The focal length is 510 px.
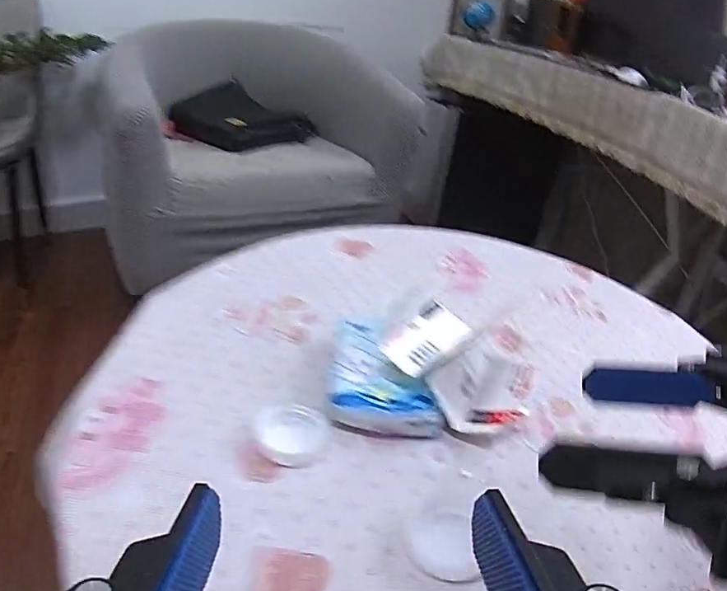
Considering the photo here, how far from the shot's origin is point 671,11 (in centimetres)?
111.9

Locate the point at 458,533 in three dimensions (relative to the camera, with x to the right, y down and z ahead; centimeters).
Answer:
(4.1, 9.8, 19.3)

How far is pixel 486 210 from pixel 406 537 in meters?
1.59

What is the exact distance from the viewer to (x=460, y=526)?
19.6 cm

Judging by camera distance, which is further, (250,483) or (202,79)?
(202,79)

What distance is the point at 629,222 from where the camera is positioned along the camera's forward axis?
1417 mm

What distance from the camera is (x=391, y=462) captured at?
22.2 cm

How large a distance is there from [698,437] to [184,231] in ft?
3.12

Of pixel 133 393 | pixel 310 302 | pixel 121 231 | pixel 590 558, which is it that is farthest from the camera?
pixel 121 231

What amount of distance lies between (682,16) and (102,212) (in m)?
1.88

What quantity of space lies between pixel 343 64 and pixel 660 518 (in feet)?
4.17

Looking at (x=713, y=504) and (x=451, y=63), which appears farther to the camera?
(x=451, y=63)

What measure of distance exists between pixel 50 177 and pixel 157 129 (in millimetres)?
811

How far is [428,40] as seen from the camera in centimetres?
160.1

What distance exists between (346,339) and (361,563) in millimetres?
125

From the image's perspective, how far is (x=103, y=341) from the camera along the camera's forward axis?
103.6 cm

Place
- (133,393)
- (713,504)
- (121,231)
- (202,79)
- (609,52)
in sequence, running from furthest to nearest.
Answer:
(609,52)
(202,79)
(121,231)
(133,393)
(713,504)

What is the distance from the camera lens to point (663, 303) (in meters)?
1.20

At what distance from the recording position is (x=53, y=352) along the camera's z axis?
98.1cm

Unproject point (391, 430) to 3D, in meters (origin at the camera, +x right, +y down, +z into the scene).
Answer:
(0.014, 0.064, 0.234)

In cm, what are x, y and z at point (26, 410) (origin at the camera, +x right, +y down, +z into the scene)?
(-66.8, 20.6, 82.6)

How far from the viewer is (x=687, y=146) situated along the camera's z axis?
81.4 cm
